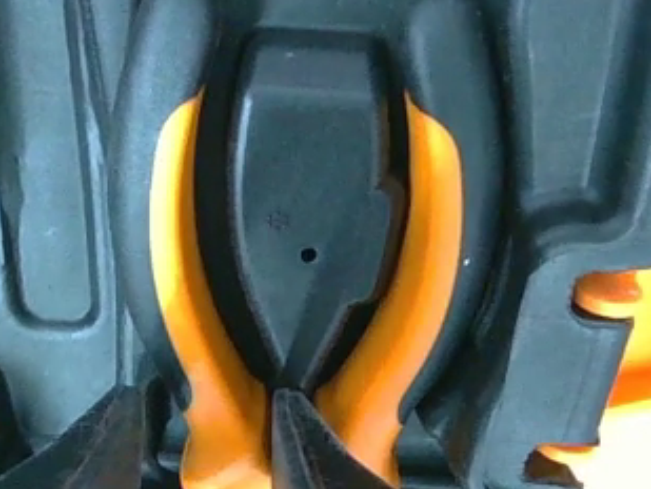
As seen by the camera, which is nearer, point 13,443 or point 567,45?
point 567,45

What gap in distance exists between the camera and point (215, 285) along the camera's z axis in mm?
137

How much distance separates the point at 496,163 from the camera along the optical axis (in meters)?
0.117

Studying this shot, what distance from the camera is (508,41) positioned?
4.40 inches

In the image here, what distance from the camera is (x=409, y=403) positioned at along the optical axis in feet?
0.446

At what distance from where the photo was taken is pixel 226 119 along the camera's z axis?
12.4 centimetres

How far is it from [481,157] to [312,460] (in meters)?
0.047

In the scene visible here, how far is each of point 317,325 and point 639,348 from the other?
66mm

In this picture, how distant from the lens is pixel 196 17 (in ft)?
0.366

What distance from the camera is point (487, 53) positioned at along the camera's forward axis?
0.114 m

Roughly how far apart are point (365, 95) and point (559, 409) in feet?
0.187

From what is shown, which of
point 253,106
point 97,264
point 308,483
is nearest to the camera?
point 308,483

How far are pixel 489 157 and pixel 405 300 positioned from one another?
0.027 m

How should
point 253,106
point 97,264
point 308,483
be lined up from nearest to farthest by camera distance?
point 308,483 < point 253,106 < point 97,264

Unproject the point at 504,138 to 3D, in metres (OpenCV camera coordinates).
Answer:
(0.024, -0.014, 0.117)

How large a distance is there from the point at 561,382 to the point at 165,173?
0.067 meters

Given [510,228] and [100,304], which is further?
[100,304]

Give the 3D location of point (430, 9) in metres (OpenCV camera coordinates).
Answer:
(0.013, -0.030, 0.110)

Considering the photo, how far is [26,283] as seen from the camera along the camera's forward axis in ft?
0.479

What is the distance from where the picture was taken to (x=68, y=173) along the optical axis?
0.137 meters

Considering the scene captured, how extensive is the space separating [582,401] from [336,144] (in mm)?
55

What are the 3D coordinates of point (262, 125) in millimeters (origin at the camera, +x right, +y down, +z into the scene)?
(-10, -17, 122)

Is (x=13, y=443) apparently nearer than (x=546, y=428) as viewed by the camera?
No
